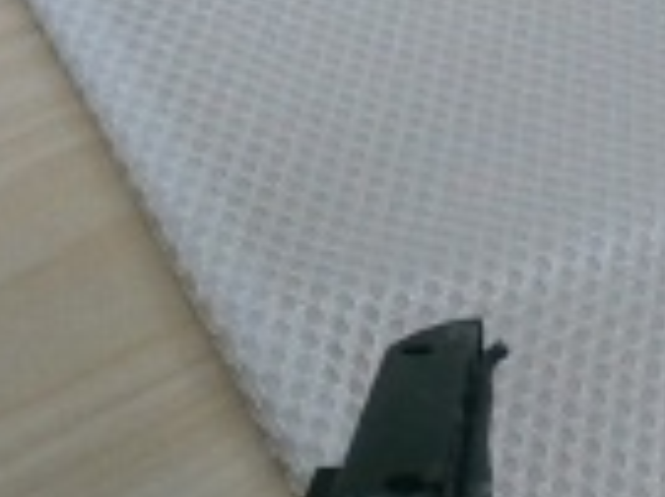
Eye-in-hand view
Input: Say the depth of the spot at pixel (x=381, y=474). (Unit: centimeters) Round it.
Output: 8
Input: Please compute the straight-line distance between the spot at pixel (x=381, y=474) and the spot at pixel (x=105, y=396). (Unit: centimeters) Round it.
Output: 9
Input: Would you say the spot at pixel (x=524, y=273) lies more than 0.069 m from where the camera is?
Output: yes
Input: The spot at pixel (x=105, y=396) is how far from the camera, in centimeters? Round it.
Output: 16
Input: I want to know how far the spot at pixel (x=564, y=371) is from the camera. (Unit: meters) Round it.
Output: 0.16
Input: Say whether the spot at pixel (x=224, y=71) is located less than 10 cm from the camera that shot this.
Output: no
